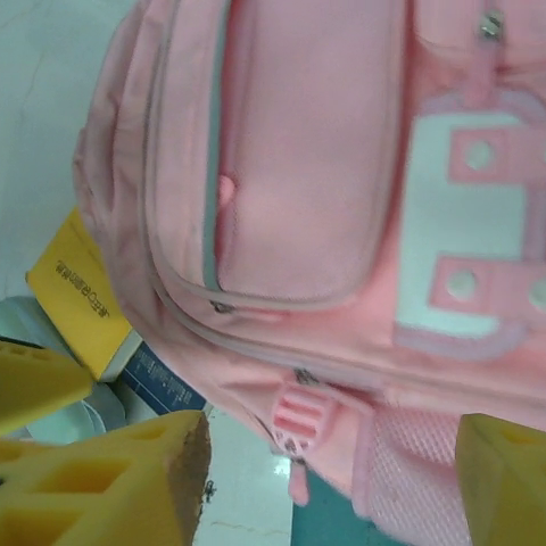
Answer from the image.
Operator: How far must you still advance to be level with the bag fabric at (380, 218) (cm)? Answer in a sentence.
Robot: The forward offset of the bag fabric from the gripper's fingertips along the approach axis is 13.4 centimetres.
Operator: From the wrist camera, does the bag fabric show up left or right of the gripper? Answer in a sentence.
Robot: To reach the bag fabric, the hand has to go right.
